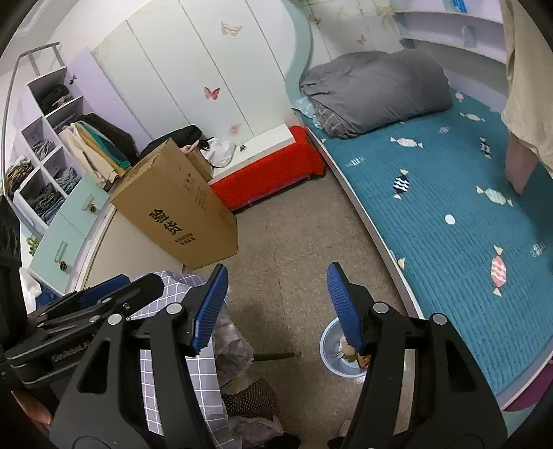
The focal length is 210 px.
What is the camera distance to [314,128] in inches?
48.98

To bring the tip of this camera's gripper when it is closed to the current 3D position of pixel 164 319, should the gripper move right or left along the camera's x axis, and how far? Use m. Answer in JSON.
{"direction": "left", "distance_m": 0.045}

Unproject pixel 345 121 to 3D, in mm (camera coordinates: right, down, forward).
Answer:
(326, -446, 939)

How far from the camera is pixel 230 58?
45.80 inches

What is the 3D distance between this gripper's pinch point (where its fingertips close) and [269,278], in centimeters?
111.8

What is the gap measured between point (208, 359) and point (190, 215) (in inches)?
37.86

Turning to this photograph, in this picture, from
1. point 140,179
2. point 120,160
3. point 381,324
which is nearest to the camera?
point 381,324

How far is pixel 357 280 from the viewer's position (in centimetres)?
96.4

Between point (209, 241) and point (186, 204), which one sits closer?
point (186, 204)

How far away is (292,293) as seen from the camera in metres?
1.07

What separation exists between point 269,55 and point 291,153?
2.452ft

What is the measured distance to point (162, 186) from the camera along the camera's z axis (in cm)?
98.1

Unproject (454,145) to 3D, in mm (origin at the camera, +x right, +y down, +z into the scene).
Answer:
(811, -310, 691)

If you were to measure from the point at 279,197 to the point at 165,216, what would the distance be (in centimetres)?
84.6

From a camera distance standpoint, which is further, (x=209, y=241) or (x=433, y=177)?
(x=209, y=241)

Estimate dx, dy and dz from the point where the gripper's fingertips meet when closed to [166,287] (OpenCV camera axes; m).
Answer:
(-0.292, 0.159, 0.344)

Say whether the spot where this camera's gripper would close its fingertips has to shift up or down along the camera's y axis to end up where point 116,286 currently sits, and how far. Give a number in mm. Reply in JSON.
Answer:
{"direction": "down", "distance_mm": 33}

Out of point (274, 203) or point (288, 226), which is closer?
point (288, 226)

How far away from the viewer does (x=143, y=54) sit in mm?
961

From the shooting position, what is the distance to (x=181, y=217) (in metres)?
1.15

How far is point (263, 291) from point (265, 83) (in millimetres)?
1394

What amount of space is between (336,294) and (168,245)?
55.65 inches

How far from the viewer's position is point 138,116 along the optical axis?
4.165 feet

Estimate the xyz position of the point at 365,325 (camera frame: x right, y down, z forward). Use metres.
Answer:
(0.033, 0.043, 0.068)

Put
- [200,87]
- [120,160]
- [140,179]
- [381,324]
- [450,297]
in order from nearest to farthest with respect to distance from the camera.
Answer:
1. [381,324]
2. [450,297]
3. [140,179]
4. [120,160]
5. [200,87]

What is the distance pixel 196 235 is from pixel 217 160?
554 millimetres

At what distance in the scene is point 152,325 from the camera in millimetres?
61
